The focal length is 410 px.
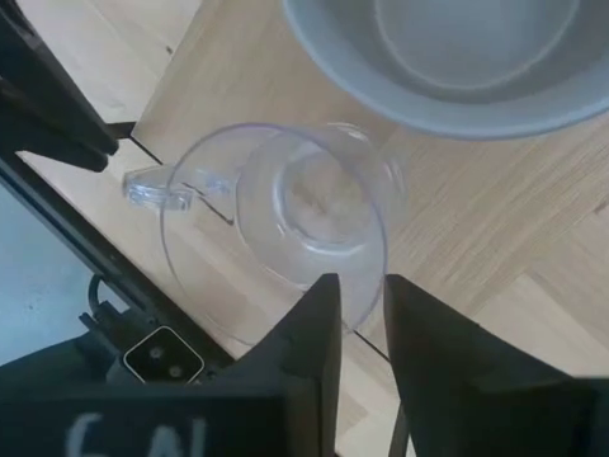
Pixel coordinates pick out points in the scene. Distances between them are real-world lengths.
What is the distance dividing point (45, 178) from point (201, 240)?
135 mm

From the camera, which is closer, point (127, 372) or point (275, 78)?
point (275, 78)

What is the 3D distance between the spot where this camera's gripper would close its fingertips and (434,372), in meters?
0.040

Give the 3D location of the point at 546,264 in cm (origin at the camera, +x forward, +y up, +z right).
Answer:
(21.7, -2.0, 13.2)

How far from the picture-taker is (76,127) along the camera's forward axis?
13.1 cm

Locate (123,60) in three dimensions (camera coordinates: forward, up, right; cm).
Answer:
(26.9, 10.7, -11.4)

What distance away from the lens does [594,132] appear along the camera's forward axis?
0.160 m

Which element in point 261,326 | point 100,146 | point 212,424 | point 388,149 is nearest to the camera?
point 212,424

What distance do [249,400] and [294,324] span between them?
4.1 centimetres

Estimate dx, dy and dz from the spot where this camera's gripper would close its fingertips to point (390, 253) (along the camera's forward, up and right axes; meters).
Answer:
(0.094, 0.007, 0.025)

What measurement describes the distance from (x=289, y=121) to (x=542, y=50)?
112mm

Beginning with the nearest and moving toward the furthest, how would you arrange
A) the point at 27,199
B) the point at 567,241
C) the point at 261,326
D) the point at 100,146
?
1. the point at 100,146
2. the point at 567,241
3. the point at 261,326
4. the point at 27,199

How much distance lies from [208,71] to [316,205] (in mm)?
85

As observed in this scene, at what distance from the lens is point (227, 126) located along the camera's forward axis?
21.2cm

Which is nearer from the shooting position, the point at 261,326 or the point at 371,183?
the point at 371,183

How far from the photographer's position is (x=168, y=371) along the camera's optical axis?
0.275 metres

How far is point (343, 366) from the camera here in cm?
27.7

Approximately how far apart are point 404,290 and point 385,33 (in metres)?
0.131

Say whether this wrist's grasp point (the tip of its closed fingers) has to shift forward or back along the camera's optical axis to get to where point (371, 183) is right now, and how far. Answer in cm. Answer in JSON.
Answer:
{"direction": "forward", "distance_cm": 8.7}

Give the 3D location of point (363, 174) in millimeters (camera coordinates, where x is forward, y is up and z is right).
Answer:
(193, 25, 28)

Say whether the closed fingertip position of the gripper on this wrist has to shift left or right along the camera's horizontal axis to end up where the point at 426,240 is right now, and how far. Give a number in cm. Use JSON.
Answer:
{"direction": "right", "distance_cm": 4.1}

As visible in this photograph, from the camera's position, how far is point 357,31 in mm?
176

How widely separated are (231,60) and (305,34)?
0.118 meters

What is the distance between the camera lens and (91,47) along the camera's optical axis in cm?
27.4

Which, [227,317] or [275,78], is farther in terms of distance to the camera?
[227,317]

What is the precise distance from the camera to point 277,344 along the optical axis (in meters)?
0.068

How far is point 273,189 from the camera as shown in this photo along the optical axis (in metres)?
0.209
